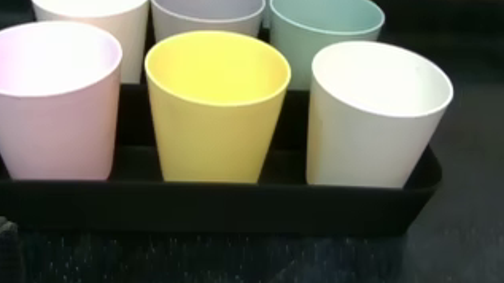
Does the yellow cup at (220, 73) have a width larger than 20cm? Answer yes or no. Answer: No.
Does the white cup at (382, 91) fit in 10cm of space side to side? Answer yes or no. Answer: Yes.
